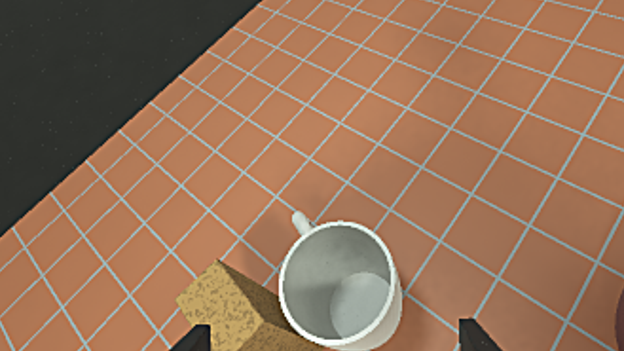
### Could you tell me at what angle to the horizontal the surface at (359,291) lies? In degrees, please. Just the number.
0

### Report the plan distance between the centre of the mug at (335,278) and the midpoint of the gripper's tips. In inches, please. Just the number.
2

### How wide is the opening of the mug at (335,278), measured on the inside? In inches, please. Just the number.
3

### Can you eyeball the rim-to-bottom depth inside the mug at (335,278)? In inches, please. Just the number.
4

